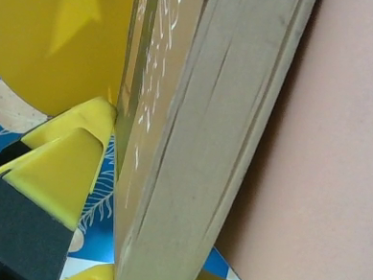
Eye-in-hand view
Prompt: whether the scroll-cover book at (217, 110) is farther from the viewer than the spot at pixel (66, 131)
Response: no

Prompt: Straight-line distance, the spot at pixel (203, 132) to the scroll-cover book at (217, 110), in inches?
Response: 0.2 in

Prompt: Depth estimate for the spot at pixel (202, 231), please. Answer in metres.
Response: 0.072 m

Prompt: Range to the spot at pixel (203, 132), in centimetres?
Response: 6.7 cm

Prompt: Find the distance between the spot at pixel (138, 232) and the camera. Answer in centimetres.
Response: 7.1 cm

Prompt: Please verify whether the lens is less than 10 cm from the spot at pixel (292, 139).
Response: yes

